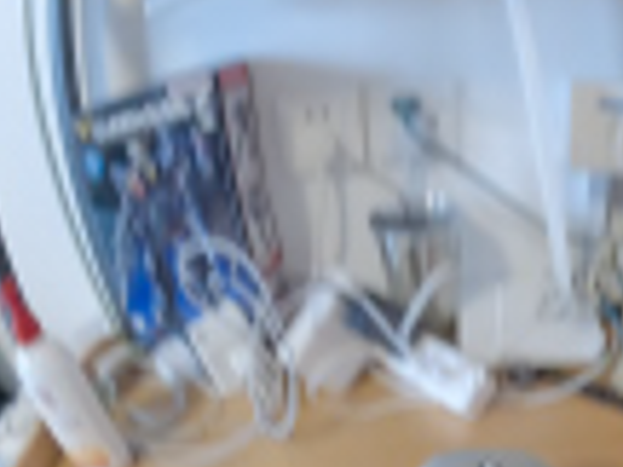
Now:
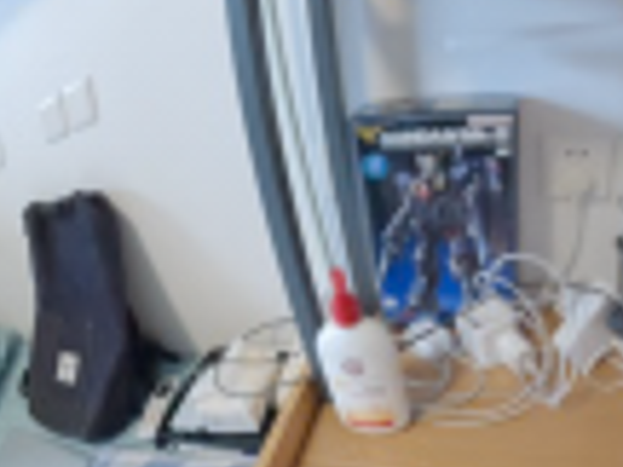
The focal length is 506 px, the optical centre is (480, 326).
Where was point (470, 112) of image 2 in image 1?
[171, 82]
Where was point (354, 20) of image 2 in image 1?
[94, 14]
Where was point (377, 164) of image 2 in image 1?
[93, 162]
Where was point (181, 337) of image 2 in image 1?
[8, 373]
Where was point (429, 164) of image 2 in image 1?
[138, 152]
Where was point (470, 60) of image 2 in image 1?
[194, 29]
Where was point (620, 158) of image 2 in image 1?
[372, 112]
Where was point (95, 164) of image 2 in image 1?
out of view
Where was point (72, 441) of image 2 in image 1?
out of view
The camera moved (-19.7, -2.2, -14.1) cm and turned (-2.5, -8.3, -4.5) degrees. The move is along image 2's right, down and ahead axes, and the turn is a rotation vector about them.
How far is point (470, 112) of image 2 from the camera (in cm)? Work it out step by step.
Same point in image 1: (171, 82)
Lens distortion: too large to triangulate
Depth by eye ≈ 51.6 cm
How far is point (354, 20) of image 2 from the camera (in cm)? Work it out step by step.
Same point in image 1: (94, 14)
Lens distortion: too large to triangulate
Depth by eye ≈ 52.3 cm
